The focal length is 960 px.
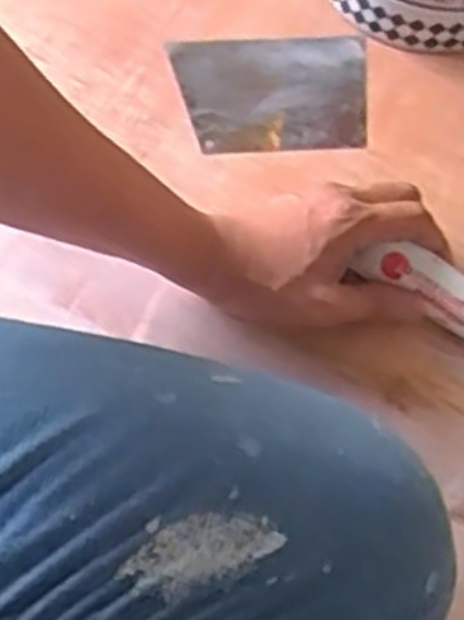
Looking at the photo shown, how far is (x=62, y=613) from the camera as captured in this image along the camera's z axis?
13.20 inches

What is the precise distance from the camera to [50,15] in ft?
2.195

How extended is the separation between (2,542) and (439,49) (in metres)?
0.494

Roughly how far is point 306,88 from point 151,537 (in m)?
0.405

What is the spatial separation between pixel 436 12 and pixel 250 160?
16.5cm

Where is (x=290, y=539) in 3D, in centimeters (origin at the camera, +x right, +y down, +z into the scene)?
(2.0, 8.2, 35.4)

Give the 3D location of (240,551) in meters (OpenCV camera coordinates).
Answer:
(0.002, 0.086, 0.350)

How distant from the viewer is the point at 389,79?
67.4cm

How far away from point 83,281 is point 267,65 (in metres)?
0.213

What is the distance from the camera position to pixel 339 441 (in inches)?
14.83

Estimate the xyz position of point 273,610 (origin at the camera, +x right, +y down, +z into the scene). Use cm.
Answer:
(1.4, 10.6, 34.7)

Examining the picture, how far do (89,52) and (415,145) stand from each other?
23.5cm

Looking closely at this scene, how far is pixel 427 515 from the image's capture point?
38.1 centimetres

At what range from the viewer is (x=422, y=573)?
0.368 meters

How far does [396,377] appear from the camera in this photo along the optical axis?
56.9cm

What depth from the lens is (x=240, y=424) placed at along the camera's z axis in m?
0.371

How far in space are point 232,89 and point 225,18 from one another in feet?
0.224

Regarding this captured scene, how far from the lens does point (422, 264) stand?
0.577 m
